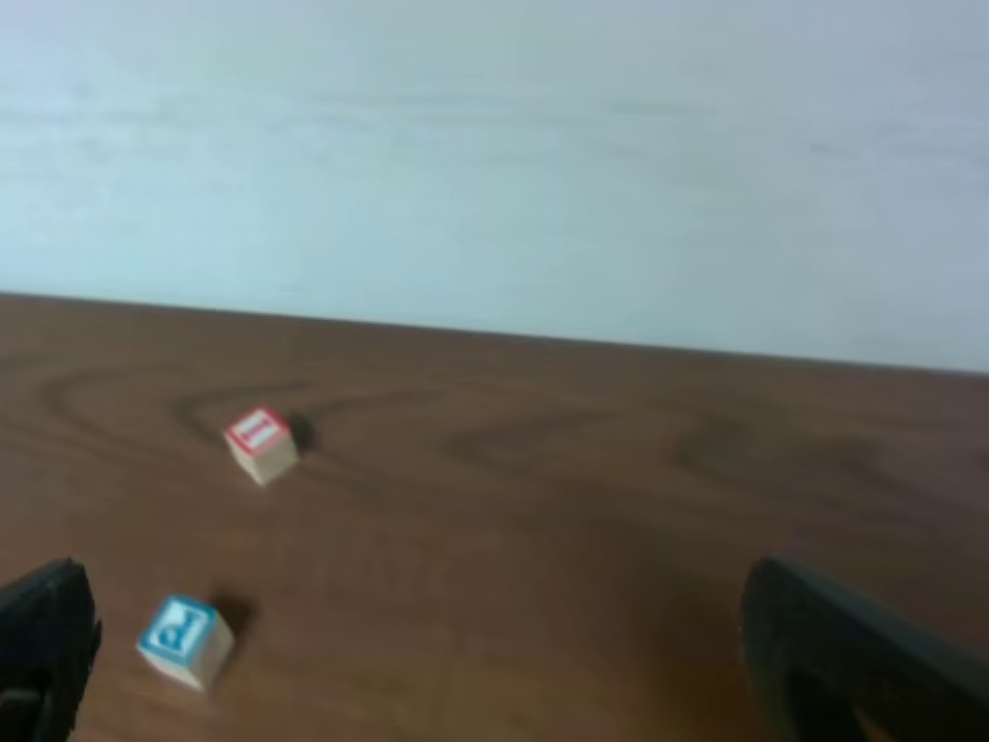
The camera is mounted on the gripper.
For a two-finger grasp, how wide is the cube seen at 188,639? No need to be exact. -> 39 millimetres
